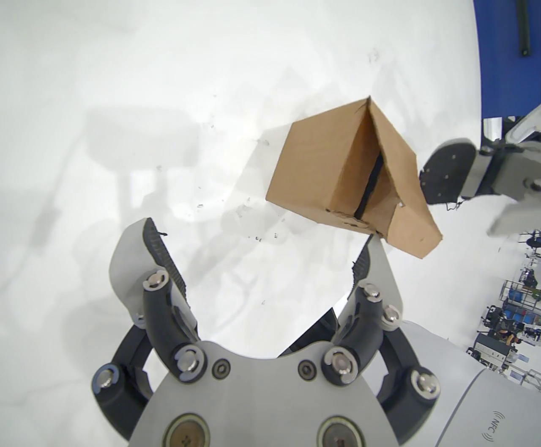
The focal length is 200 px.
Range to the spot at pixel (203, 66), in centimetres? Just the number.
15
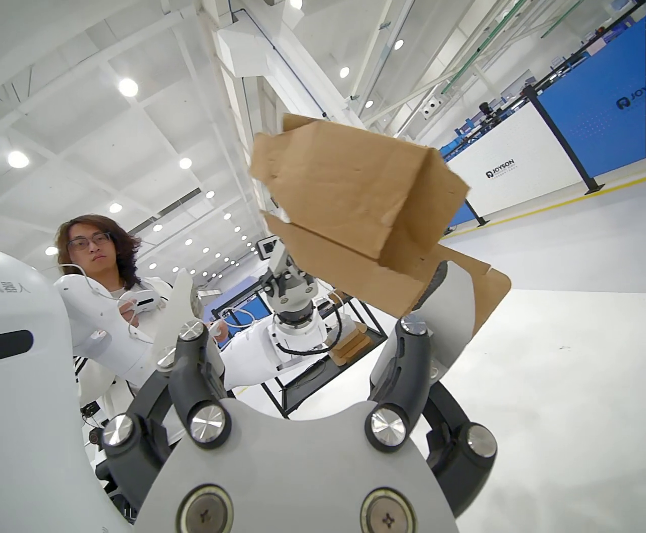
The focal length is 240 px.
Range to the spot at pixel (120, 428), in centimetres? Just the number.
7
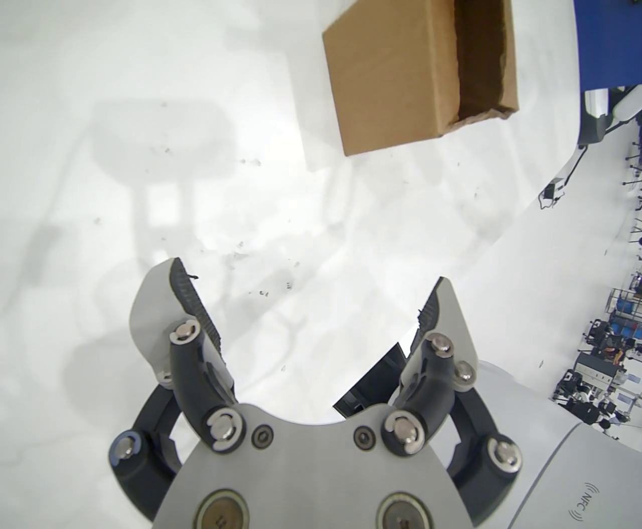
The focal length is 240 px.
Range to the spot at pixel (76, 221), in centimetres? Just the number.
12
